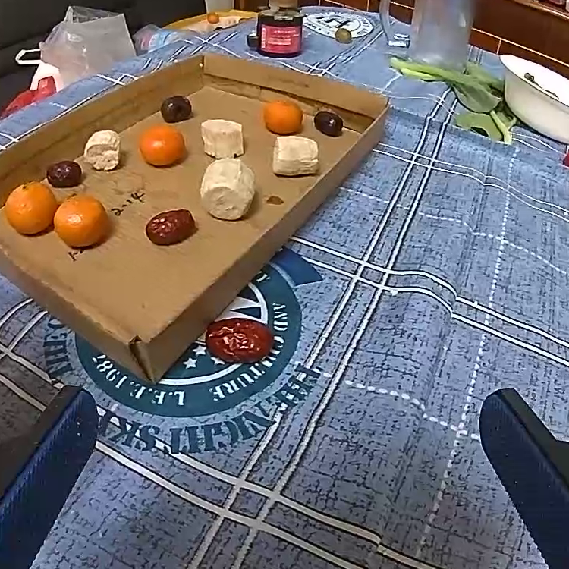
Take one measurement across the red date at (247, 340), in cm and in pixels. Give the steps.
Actual size ≈ 3.2 cm
Edges: (205, 340), (273, 340)
Size in pixels = 273 − 205 = 68 px
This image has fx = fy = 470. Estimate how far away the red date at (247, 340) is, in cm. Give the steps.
Distance from the camera = focal length × actual size ÷ size in pixels = 470 × 3.2 ÷ 68 = 22.1 cm
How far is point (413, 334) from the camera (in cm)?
23.7
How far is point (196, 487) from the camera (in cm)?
17.1
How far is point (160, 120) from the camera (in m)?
0.40
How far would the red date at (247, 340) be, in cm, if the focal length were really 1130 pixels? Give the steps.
Distance from the camera = focal length × actual size ÷ size in pixels = 1130 × 3.2 ÷ 68 = 53.2 cm
